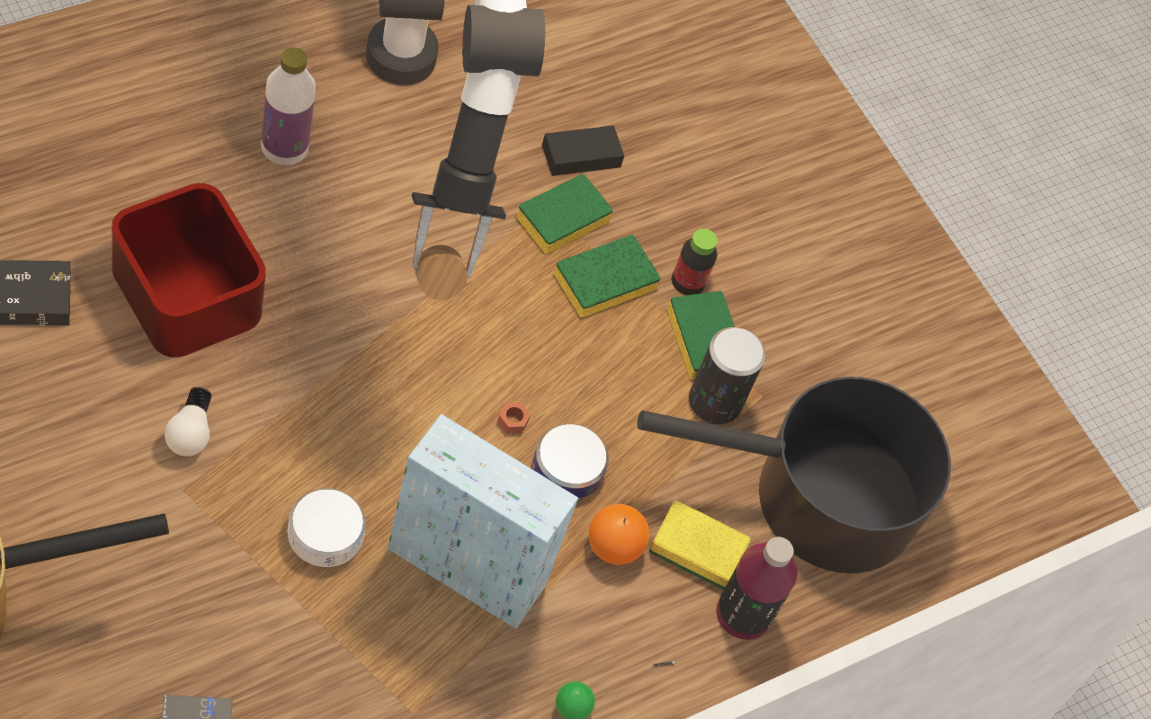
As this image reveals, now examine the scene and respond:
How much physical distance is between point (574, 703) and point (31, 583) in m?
0.598

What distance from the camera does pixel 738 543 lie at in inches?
99.66

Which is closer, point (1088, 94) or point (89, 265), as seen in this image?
point (89, 265)

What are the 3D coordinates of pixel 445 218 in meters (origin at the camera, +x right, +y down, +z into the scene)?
(-0.160, -0.173, 2.728)

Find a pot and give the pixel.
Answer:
(843, 468)

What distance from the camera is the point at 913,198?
287.2 cm

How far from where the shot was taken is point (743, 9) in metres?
2.992

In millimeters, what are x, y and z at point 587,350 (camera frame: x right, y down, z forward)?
(15, -10, 2663)

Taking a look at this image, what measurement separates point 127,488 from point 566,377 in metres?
0.531

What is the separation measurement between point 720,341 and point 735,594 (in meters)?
0.303

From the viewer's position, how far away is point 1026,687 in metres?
2.774

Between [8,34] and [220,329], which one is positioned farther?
[8,34]

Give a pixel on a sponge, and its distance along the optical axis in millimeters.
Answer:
[606,275], 2694 millimeters

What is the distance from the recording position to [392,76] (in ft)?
9.212

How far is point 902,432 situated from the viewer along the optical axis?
2617 mm

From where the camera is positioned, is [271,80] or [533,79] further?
[533,79]

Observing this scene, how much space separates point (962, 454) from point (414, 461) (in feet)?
2.425

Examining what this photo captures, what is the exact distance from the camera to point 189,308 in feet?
8.185

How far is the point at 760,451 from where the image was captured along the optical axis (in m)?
2.502
